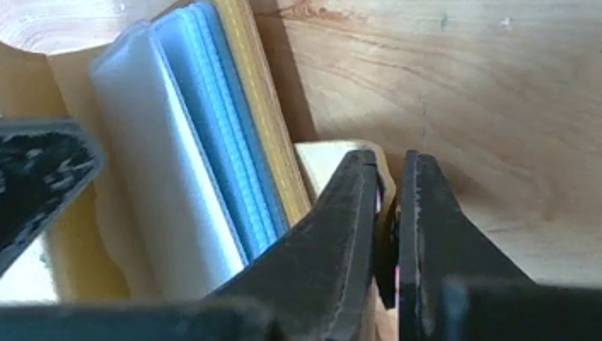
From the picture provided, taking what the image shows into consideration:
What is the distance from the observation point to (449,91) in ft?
0.46

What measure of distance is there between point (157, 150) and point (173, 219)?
1.7 cm

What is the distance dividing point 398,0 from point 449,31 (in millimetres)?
14

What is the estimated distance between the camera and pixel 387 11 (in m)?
0.15

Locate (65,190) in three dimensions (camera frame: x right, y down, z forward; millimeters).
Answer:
(-46, 3, 151)

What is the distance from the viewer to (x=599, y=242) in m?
0.12

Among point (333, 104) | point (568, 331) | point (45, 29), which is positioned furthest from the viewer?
point (45, 29)

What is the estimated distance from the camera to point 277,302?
0.264ft

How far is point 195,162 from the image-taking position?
17.3 centimetres

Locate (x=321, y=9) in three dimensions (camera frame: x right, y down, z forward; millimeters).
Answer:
(5, -36, 160)

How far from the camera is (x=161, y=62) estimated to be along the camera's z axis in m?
0.17

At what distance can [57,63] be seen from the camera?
0.648 ft

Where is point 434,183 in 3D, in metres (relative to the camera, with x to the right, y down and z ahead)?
(0.023, 0.002, 0.124)

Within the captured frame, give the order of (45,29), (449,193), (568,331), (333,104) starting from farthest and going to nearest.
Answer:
(45,29)
(333,104)
(449,193)
(568,331)

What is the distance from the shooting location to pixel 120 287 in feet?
0.65

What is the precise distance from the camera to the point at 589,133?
0.393ft

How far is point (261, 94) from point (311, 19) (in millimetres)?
20

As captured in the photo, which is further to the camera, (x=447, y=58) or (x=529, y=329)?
(x=447, y=58)

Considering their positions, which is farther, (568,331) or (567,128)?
(567,128)

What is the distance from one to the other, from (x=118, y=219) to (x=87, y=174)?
45mm

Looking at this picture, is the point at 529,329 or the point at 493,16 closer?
the point at 529,329

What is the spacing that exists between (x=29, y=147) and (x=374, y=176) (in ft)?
0.21

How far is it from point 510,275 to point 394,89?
0.229ft
